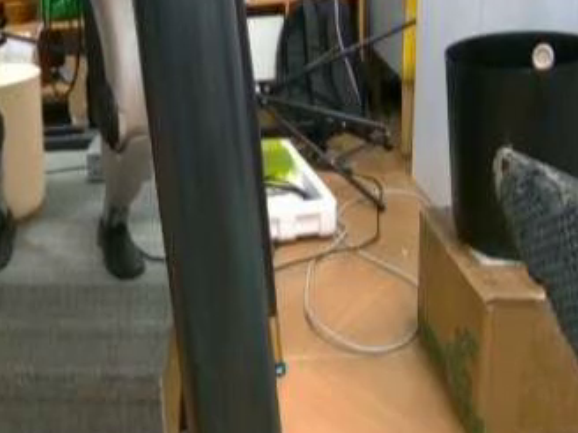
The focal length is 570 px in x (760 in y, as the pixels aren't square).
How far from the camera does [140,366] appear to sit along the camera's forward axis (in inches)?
36.34

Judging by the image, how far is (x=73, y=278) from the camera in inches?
44.47

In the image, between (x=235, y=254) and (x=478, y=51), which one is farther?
(x=478, y=51)

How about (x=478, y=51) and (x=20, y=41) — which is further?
(x=20, y=41)

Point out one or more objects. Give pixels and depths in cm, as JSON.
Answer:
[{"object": "black desk leg", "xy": [187, 129], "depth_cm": 26.0}]

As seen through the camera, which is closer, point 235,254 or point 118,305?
point 235,254

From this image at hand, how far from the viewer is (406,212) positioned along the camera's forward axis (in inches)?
65.72

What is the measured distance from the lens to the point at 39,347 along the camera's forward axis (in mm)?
956

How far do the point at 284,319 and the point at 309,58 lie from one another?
1077 millimetres

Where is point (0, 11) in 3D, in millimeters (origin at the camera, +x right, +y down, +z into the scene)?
(-1118, -599, 2037)

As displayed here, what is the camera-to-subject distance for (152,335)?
3.253ft

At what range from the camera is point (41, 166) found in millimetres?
1358

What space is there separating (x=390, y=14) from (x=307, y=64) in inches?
13.24

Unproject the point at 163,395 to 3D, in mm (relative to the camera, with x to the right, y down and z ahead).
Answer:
(-202, 214, 916)

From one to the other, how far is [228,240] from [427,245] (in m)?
0.890

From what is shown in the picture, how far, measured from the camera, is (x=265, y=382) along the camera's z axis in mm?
298

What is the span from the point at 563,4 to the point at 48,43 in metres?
1.779

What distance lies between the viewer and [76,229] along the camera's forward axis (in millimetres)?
1315
